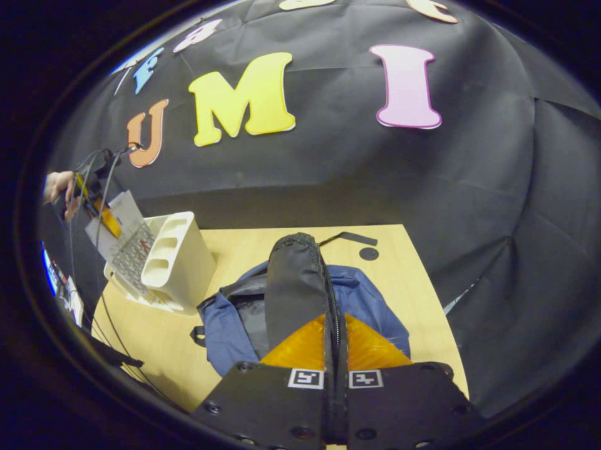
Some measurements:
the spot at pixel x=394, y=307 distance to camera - 15.2 in
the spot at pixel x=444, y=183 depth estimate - 18.5 in
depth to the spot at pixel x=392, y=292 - 16.7 in
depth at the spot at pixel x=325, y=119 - 18.5 in
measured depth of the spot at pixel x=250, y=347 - 12.8 in
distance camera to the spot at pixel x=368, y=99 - 15.9 in
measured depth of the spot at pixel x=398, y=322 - 12.3 in
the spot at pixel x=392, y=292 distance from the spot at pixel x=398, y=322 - 4.8 in
